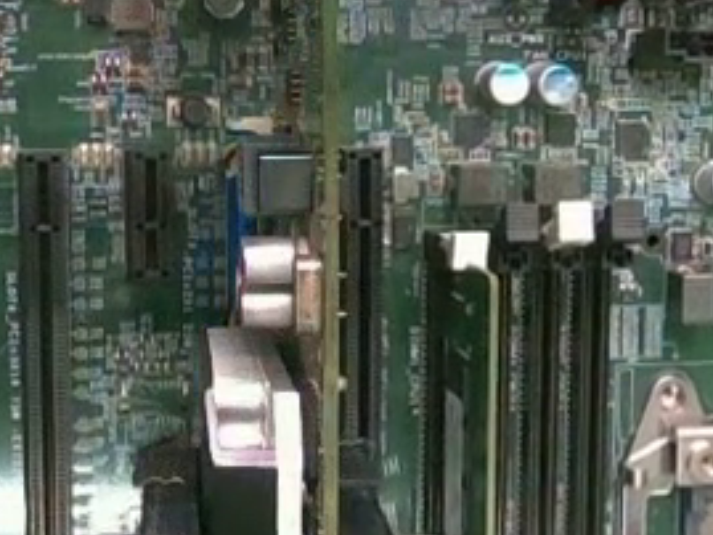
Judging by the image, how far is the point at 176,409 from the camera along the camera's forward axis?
0.211 meters

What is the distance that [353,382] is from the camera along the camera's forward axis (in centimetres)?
21.5

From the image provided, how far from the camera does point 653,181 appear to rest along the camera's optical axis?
8.86 inches

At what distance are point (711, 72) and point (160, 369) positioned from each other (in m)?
0.128

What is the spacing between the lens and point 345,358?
0.702ft

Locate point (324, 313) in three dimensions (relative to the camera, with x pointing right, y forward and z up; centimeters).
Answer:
(-0.4, 13.5, -0.6)

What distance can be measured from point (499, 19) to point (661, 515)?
10.9 centimetres

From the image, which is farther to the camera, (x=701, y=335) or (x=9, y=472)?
(x=701, y=335)

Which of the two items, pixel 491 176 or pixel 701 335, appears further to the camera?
pixel 701 335

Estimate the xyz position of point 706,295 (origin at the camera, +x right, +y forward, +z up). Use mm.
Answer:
(69, 224, -5)

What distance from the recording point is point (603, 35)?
21.8 cm

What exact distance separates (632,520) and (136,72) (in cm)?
13.9

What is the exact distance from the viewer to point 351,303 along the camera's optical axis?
211 millimetres

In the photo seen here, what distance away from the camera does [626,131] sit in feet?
0.729

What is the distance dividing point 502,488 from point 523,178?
0.064 meters

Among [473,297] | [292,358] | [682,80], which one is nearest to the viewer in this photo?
[292,358]

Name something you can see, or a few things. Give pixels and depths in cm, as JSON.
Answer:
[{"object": "motherboard", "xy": [38, 46], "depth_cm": 19.5}, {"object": "gpu", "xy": [255, 440], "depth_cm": 13.2}]

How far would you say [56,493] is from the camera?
209 mm
